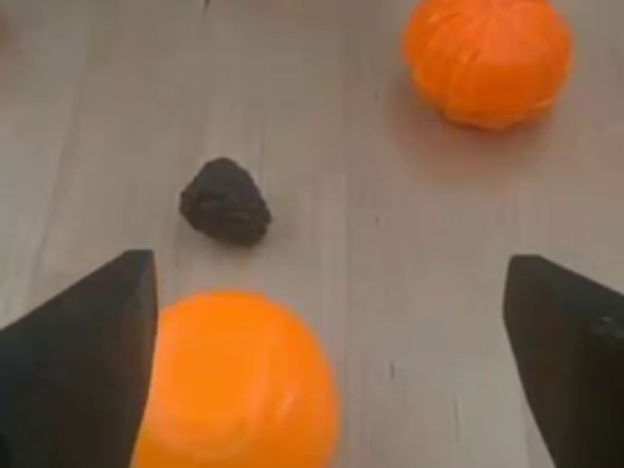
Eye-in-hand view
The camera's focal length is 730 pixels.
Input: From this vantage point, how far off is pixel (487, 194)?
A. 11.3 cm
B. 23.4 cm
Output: B.
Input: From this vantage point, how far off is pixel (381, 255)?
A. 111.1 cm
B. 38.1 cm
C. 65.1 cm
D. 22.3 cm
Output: D.
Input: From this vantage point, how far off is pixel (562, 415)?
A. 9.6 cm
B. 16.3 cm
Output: A.
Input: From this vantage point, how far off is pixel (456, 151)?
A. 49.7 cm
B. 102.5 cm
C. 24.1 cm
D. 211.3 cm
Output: C.
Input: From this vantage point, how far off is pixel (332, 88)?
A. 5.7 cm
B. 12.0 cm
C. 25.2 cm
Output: C.
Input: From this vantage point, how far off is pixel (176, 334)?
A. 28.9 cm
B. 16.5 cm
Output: B.
